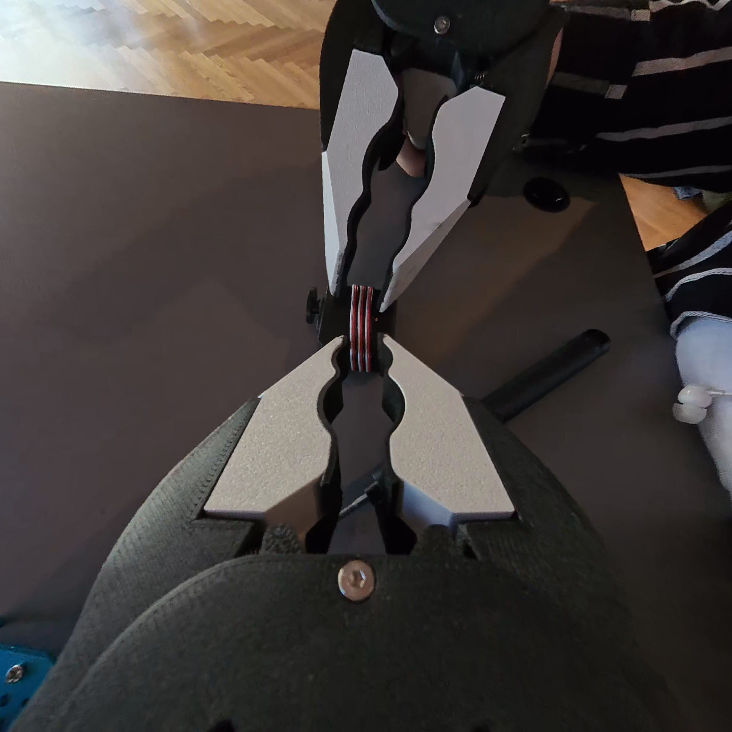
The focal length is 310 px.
Prompt: depth from camera for the surface at (15, 579)
Answer in a sentence.
Response: Seen from the camera, the surface at (15, 579) lies at a depth of 133 millimeters.

Prompt: depth from camera for the surface at (58, 15)
Answer in a sentence.
Response: Seen from the camera, the surface at (58, 15) lies at a depth of 2073 millimeters.

Prompt: depth from camera for the surface at (112, 232)
Answer in a sentence.
Response: Seen from the camera, the surface at (112, 232) lies at a depth of 200 millimeters.

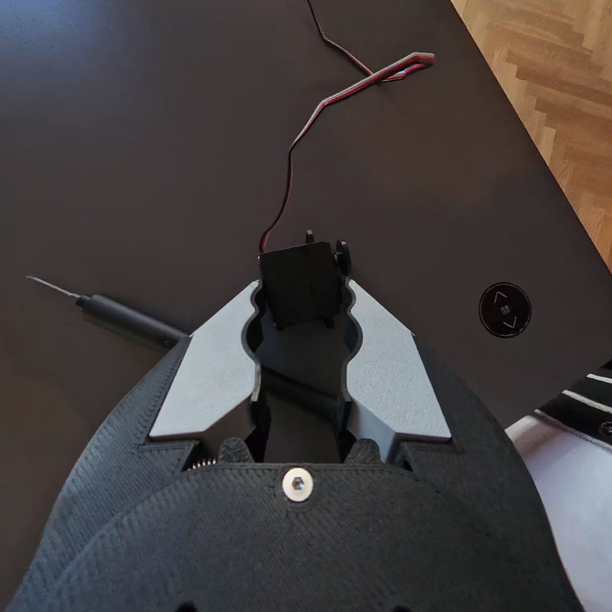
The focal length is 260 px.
Prompt: depth from camera for the surface at (10, 285)
Answer in a sentence.
Response: Seen from the camera, the surface at (10, 285) lies at a depth of 146 millimeters.

Prompt: depth from camera for the surface at (549, 460)
Answer in a sentence.
Response: Seen from the camera, the surface at (549, 460) lies at a depth of 142 millimeters.

Prompt: depth from camera for the surface at (546, 438)
Answer in a sentence.
Response: Seen from the camera, the surface at (546, 438) lies at a depth of 151 millimeters.

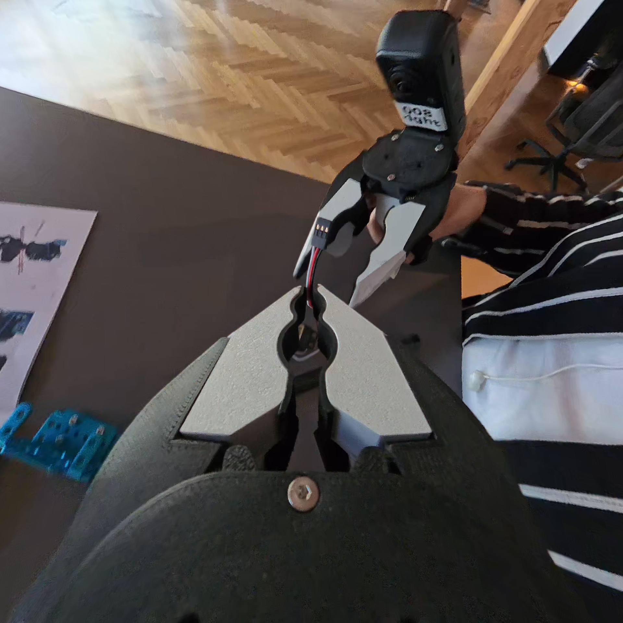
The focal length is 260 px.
Prompt: depth from camera for the surface at (568, 345)
Answer in a sentence.
Response: Seen from the camera, the surface at (568, 345) lies at a depth of 206 millimeters.

Prompt: depth from camera for the surface at (508, 612)
Answer in a sentence.
Response: Seen from the camera, the surface at (508, 612) lies at a depth of 37 millimeters.

Prompt: depth from camera for the surface at (354, 536)
Answer in a sentence.
Response: Seen from the camera, the surface at (354, 536) lies at a depth of 45 millimeters.

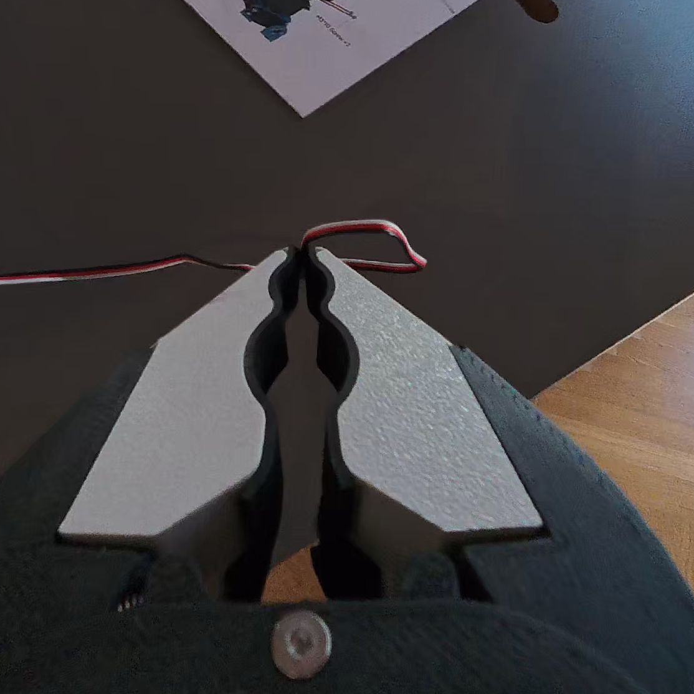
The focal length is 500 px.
Prompt: depth from camera for the surface at (570, 204)
Answer in a sentence.
Response: Seen from the camera, the surface at (570, 204) lies at a depth of 231 millimeters.

Prompt: depth from camera for the surface at (522, 247)
Answer in a sentence.
Response: Seen from the camera, the surface at (522, 247) lies at a depth of 221 millimeters.

Prompt: depth from camera for the surface at (425, 194)
Answer in a sentence.
Response: Seen from the camera, the surface at (425, 194) lies at a depth of 218 millimeters.

